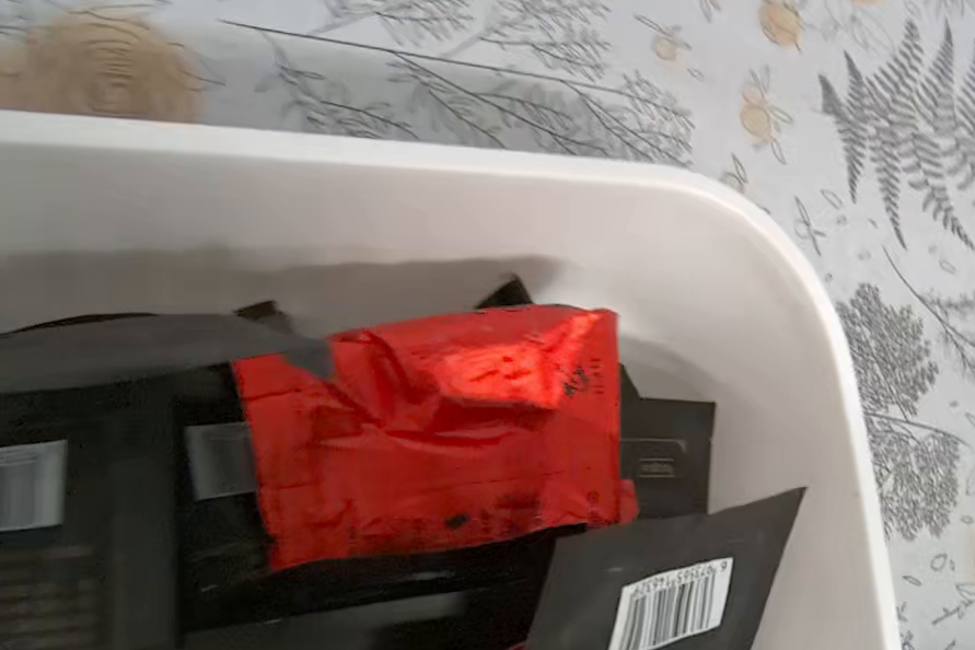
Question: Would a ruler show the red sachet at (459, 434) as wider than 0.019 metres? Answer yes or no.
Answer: yes

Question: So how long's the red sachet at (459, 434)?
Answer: 0.080 metres

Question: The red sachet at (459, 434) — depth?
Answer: 0.158 metres

